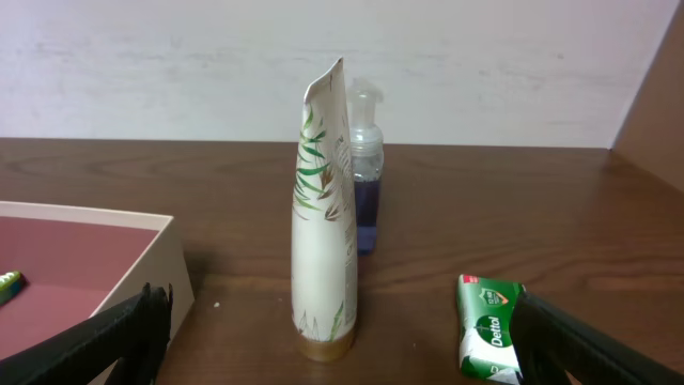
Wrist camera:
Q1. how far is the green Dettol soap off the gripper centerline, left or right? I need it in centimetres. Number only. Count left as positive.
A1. -12.4

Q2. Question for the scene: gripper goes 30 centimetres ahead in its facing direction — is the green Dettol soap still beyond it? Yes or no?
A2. no

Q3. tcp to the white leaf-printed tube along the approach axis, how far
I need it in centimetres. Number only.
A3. 10.4

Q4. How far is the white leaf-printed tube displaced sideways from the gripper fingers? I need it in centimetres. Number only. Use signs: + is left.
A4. 0.9

